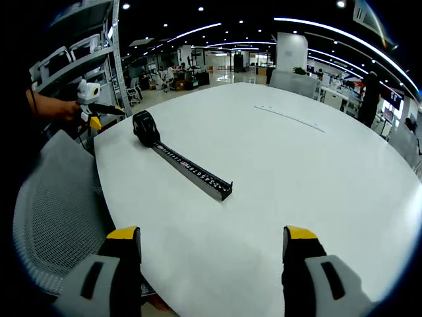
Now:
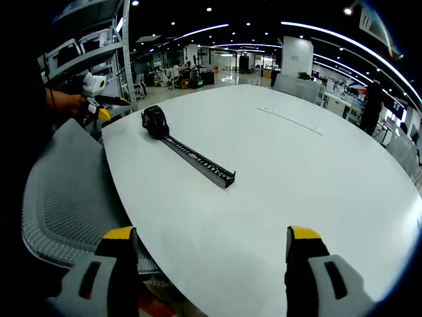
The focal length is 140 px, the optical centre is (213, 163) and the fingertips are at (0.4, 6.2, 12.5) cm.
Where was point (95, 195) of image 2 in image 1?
[85, 213]
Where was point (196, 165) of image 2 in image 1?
[189, 175]
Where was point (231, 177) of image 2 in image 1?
[228, 188]
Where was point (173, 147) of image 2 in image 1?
[164, 155]
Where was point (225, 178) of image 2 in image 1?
[222, 190]
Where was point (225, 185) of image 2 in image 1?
[221, 197]
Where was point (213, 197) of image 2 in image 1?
[208, 212]
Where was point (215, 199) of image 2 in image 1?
[211, 214]
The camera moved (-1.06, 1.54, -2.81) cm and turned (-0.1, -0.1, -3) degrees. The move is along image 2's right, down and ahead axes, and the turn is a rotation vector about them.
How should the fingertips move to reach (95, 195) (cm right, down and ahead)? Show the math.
Match in image 1: (85, 213)
Lens distortion: too large to triangulate
Depth ≈ 19.5 cm
Right of the camera ≈ -22.9 cm
Down from the camera ≈ 6.2 cm
From the fingertips = (right, down, depth) - fingertips = (-22.9, 6.2, 19.5) - (0.4, 6.2, 12.5) = (-23.3, 0.0, 7.0) cm
Between the fingers? no
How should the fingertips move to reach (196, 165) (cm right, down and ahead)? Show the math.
Match in image 1: (189, 175)
Lens distortion: small
Without the rotation = (189, 175) rotated by (0.1, 0.1, 3) degrees = (189, 173)
Shift in y = 173 - 165 = 8 px, too small to triangulate
Depth ≈ 27.8 cm
Right of the camera = (x - centre x) × depth / focal length = (196 - 213) × 27.8 / 140 = -3.4 cm
Down from the camera = (y - centre y) × depth / focal length = (165 - 163) × 27.8 / 140 = 0.4 cm
From the fingertips = (right, down, depth) - fingertips = (-3.4, 0.4, 27.8) - (0.4, 6.2, 12.5) = (-3.8, -5.8, 15.3) cm
Between the fingers? no
